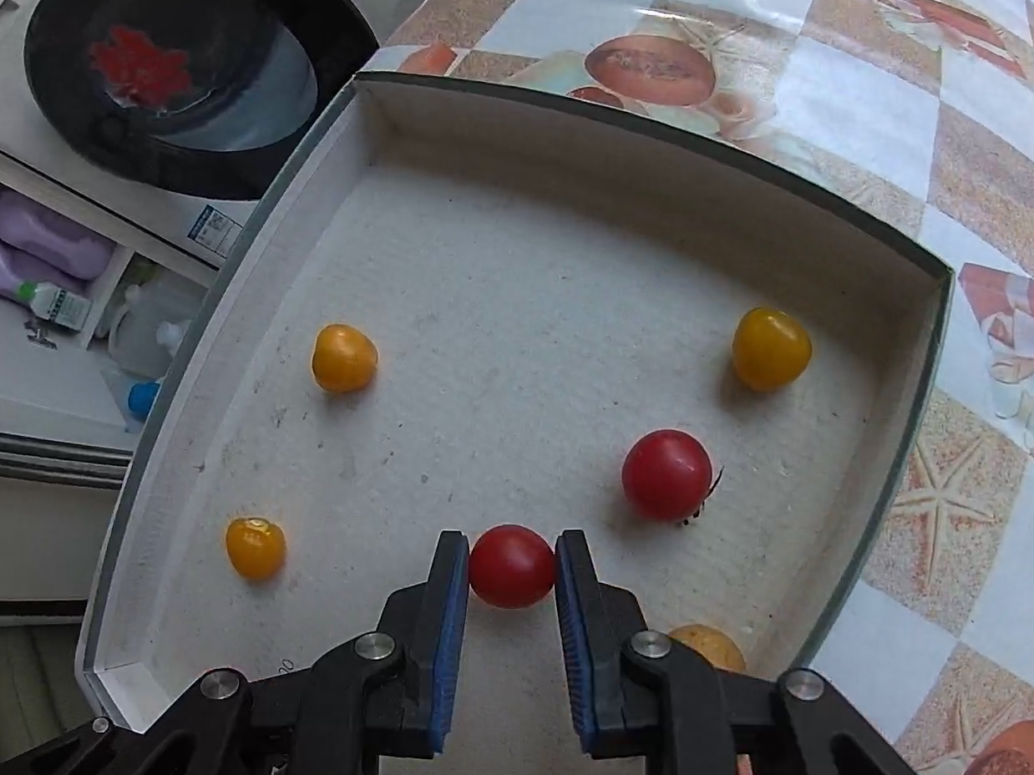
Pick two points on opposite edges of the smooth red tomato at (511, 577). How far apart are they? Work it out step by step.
True span ≈ 2.1 cm
Edge pixels: (511, 524), (511, 609)
Span in the image = 609 − 524 = 85 px
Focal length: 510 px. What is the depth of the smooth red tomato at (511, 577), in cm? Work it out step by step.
Depth = focal length × true span ÷ span in the image = 510 × 2.1 ÷ 85 = 12.6 cm
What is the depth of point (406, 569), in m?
0.150
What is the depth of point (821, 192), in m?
0.103
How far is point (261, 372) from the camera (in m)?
0.184
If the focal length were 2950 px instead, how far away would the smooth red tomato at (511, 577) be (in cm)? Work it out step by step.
Depth = focal length × true span ÷ span in the image = 2950 × 2.1 ÷ 85 = 72.9 cm
